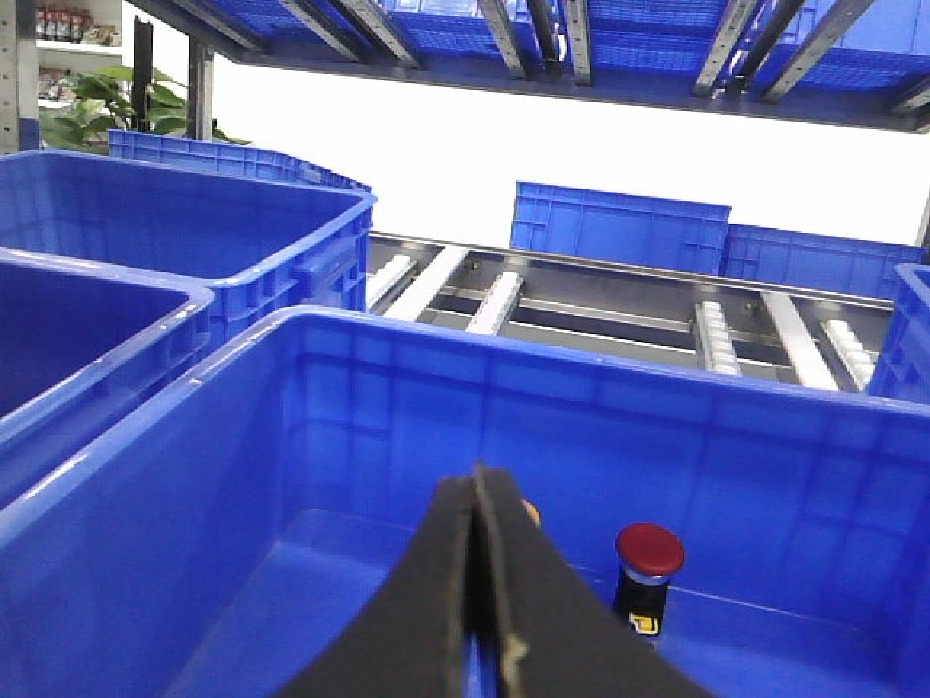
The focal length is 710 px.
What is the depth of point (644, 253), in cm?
147.8
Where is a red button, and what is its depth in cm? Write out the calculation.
Position in the image: (650, 548)
Edges: (616, 550), (683, 550)
Size in the image = 683 − 616 = 67 px
Real size ≈ 3.8 cm
Depth = focal length × real size ÷ size in the image = 710 × 3.8 ÷ 67 = 40.3 cm
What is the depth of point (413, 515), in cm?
51.2
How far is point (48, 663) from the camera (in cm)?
29.4
